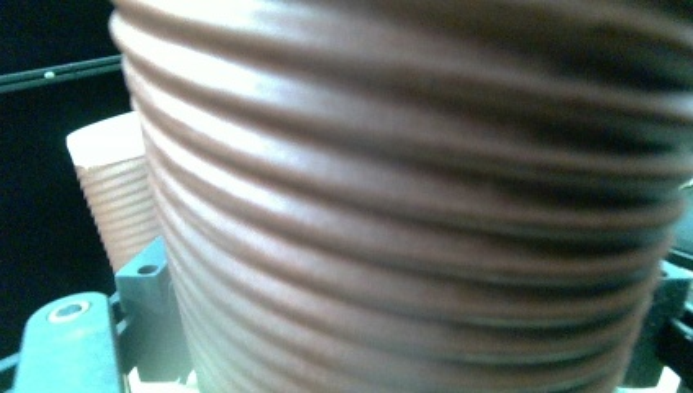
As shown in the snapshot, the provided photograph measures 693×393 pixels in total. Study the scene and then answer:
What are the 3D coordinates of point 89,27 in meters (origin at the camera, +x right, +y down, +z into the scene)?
(-0.717, -0.477, 0.986)

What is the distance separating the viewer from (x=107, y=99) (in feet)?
3.453

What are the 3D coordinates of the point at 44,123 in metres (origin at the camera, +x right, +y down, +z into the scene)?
(-0.825, -0.203, 0.968)

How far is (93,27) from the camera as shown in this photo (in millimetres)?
992

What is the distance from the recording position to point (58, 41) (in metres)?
0.948

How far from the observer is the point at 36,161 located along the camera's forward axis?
0.975 m

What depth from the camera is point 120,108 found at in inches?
42.59

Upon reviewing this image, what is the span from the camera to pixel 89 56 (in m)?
1.003

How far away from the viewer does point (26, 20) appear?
0.896 meters

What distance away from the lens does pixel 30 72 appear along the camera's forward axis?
92.1cm

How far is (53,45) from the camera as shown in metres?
0.942
